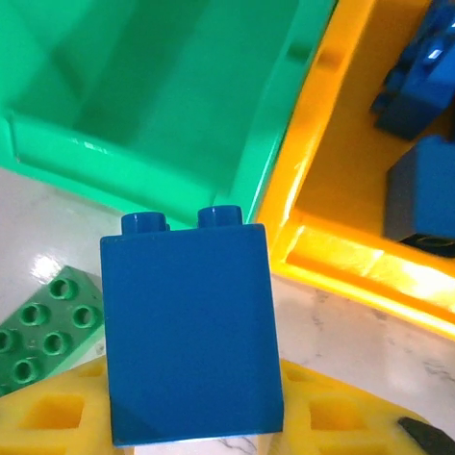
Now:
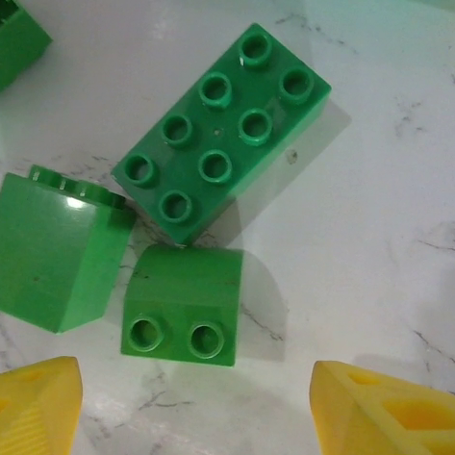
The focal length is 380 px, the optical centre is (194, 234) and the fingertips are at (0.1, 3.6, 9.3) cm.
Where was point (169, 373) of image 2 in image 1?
out of view
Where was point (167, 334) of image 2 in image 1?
out of view
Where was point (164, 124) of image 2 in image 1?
out of view
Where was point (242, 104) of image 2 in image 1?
[50, 325]
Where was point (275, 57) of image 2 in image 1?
[75, 294]
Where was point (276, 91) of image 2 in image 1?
[72, 319]
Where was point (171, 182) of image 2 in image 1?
out of view
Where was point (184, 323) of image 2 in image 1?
out of view
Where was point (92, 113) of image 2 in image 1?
out of view
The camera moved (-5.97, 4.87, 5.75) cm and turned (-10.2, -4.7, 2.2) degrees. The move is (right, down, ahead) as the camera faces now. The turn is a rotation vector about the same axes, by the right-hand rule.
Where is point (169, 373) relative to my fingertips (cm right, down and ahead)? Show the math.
In image 1: out of view, so can't triangulate
Depth ≈ 12.9 cm
Right of the camera = (x - centre x) × depth / focal length = (169 - 194) × 12.9 / 380 = -0.8 cm
Down from the camera = (y - centre y) × depth / focal length = (373 - 234) × 12.9 / 380 = 4.7 cm
Offset = (right, down, depth) - fingertips = (-0.8, 4.7, 12.9) - (0.1, 3.6, 9.3) = (-0.9, 1.1, 3.6) cm
Between the fingers? no
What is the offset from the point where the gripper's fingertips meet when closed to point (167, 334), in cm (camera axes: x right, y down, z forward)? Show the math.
In image 1: out of view, so can't triangulate
Depth ≈ 9.9 cm
Right of the camera = (x - centre x) × depth / focal length = (167 - 194) × 9.9 / 380 = -0.7 cm
Down from the camera = (y - centre y) × depth / focal length = (334 - 234) × 9.9 / 380 = 2.6 cm
Offset = (right, down, depth) - fingertips = (-0.7, 2.6, 9.9) - (0.1, 3.6, 9.3) = (-0.8, -1.0, 0.6) cm
Between the fingers? maybe
